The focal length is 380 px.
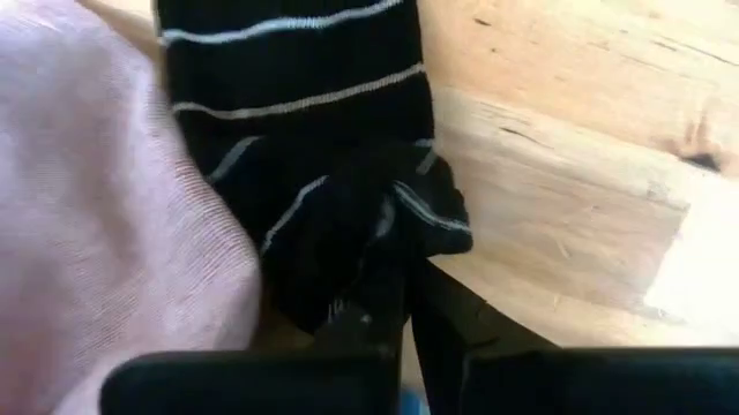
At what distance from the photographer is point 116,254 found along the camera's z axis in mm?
118

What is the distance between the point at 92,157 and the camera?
0.381ft

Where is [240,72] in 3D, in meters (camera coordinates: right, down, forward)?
(-0.040, -0.041, 0.110)

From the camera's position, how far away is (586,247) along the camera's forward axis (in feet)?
0.413

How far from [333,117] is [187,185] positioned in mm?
47

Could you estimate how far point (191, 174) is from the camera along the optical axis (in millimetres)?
110

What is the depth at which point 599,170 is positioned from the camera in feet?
0.403

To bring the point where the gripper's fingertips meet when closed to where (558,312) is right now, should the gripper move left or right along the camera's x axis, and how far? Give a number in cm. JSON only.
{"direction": "right", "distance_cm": 5.2}

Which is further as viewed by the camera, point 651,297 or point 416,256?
point 651,297

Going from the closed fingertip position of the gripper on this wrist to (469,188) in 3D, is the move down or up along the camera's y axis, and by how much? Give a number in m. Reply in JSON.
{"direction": "up", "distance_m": 0.025}

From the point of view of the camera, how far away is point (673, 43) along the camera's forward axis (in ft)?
0.381

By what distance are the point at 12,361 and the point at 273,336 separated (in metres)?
0.078

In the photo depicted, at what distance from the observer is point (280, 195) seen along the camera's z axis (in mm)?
113

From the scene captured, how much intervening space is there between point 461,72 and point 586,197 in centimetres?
5.9

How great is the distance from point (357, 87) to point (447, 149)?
0.117 ft

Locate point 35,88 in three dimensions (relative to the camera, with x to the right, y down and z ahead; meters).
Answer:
(-0.101, -0.036, 0.110)

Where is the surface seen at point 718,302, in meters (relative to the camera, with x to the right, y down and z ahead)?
(0.117, 0.032, 0.127)

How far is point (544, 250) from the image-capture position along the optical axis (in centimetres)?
12.6

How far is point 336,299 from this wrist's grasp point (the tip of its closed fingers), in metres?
0.024

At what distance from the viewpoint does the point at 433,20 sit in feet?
0.387

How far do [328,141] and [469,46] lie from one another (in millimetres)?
54

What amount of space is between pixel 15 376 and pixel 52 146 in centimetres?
7.2

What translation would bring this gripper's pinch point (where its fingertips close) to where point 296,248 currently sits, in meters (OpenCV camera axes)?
(-0.035, -0.007, 0.003)
